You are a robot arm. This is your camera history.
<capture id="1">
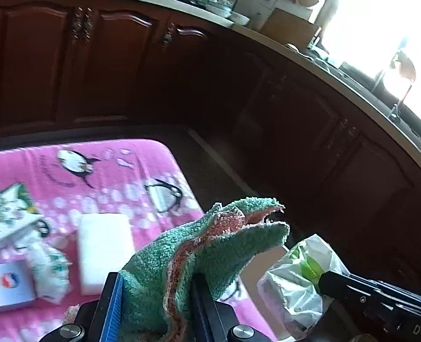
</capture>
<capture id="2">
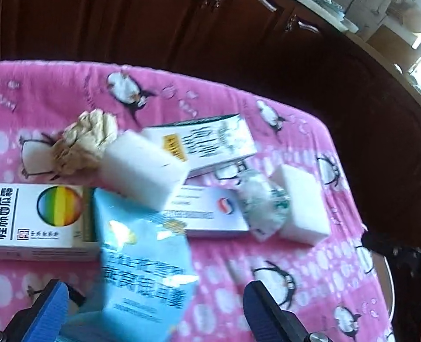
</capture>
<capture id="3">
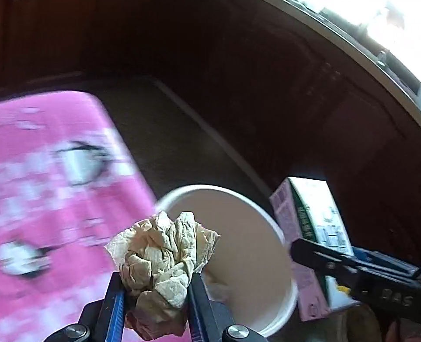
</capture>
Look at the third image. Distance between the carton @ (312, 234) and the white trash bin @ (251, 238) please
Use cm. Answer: Looks like 32.4 cm.
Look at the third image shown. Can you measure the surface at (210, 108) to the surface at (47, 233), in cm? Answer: Roughly 124.5 cm.
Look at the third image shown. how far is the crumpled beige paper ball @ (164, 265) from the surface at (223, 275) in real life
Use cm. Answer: Just about 50.8 cm.
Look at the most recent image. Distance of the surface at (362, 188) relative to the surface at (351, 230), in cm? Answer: Looks like 19.2 cm.
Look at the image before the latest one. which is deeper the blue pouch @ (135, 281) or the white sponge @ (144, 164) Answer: That would be the white sponge.
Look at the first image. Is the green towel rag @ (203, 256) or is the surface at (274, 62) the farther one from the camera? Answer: That's the surface at (274, 62).
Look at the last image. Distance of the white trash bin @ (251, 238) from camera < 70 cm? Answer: Yes.
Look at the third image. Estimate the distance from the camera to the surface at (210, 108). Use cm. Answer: About 138.0 cm.
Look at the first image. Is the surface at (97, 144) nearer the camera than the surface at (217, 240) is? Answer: No.
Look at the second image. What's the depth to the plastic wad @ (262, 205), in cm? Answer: Roughly 25.7 cm.
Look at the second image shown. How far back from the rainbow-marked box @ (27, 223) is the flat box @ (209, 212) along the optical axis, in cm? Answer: The flat box @ (209, 212) sits 9.0 cm further back.
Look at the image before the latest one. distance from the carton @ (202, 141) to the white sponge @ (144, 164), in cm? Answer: About 8.5 cm apart.
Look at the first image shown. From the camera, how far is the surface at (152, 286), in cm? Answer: About 10.5 cm from the camera.
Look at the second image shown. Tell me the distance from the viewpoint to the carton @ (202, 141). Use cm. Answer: Approximately 25.5 cm.
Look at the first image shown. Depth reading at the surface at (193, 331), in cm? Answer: Roughly 9.4 cm.
